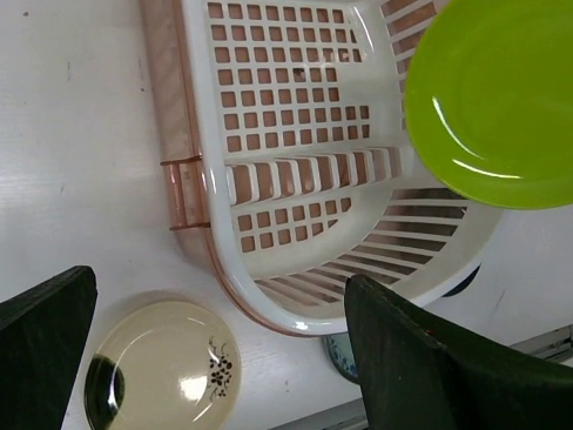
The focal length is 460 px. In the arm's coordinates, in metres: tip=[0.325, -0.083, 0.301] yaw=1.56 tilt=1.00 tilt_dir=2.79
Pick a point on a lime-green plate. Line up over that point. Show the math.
Lime-green plate: at (509, 85)
Spot straight below the gripper: (81, 255)
Error right in the image ≈ 0.220 m
Error up in the image ≈ 0.112 m
Image right, in the arm's axes = (cos(yaw), sin(yaw)) = (cos(1.56), sin(1.56)) = (0.011, 1.000)
Image up, in the arm's axes = (-sin(yaw), cos(yaw)) = (-1.000, 0.011)
Move = error right * image right + error up * image up = 0.220 * (0.011, 1.000) + 0.112 * (-1.000, 0.011) = (-0.110, 0.221) m
New position = tip + move = (0.325, -0.083) + (-0.110, 0.221) = (0.215, 0.138) m
Distance to move = sqrt((-0.110)^2 + 0.221^2) = 0.247 m
Lined up before the move (within 0.02 m)? 0.247 >= 0.02, so no
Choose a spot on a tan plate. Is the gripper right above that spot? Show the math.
Tan plate: at (163, 375)
Spot straight below the gripper: (81, 255)
Error right in the image ≈ 0.076 m
Error up in the image ≈ -0.114 m
Image right, in the arm's axes = (cos(yaw), sin(yaw)) = (cos(1.56), sin(1.56)) = (0.011, 1.000)
Image up, in the arm's axes = (-sin(yaw), cos(yaw)) = (-1.000, 0.011)
Move = error right * image right + error up * image up = 0.076 * (0.011, 1.000) + (-0.114) * (-1.000, 0.011) = (0.115, 0.075) m
New position = tip + move = (0.325, -0.083) + (0.115, 0.075) = (0.440, -0.008) m
Distance to move = sqrt(0.115^2 + 0.075^2) = 0.137 m
Lined up (within 0.02 m)? 0.137 >= 0.02, so no
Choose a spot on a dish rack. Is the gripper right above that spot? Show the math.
Dish rack: at (281, 41)
Spot straight below the gripper: (81, 255)
Error right in the image ≈ 0.195 m
Error up in the image ≈ 0.225 m
Image right, in the arm's axes = (cos(yaw), sin(yaw)) = (cos(1.56), sin(1.56)) = (0.011, 1.000)
Image up, in the arm's axes = (-sin(yaw), cos(yaw)) = (-1.000, 0.011)
Move = error right * image right + error up * image up = 0.195 * (0.011, 1.000) + 0.225 * (-1.000, 0.011) = (-0.223, 0.197) m
New position = tip + move = (0.325, -0.083) + (-0.223, 0.197) = (0.102, 0.114) m
Distance to move = sqrt((-0.223)^2 + 0.197^2) = 0.298 m
Lined up (within 0.02 m)? 0.298 >= 0.02, so no
